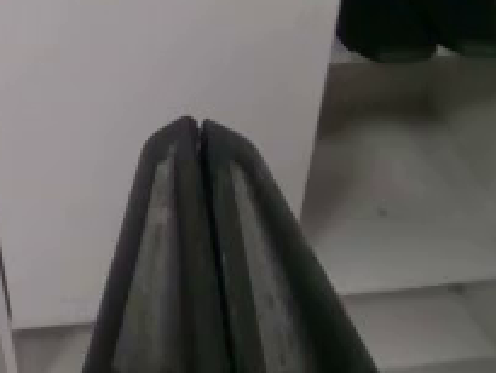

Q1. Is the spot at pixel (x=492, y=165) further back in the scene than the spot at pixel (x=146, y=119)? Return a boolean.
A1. True

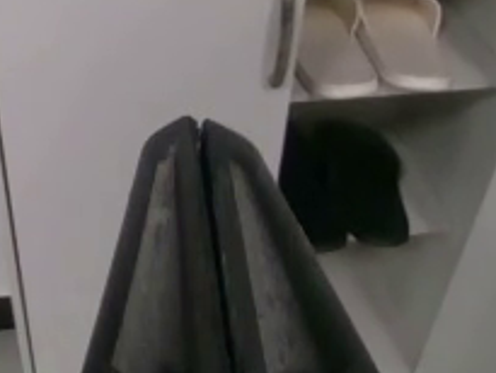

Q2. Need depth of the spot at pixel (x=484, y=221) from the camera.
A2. About 90.8 centimetres

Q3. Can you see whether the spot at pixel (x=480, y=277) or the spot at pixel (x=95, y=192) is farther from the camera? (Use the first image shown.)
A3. The spot at pixel (x=480, y=277)

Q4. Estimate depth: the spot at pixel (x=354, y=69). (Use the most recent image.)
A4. About 78.1 centimetres

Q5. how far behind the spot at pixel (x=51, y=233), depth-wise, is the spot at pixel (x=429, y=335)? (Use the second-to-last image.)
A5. About 21.5 centimetres

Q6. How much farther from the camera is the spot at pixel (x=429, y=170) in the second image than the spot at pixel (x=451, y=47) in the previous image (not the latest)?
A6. 34.1 centimetres

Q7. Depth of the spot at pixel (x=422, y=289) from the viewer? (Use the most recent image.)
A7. About 104.6 centimetres

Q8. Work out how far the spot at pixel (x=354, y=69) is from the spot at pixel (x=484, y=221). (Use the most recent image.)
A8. About 25.2 centimetres

